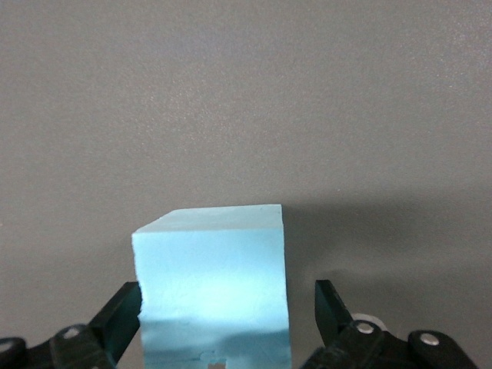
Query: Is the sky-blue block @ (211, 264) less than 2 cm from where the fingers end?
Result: no
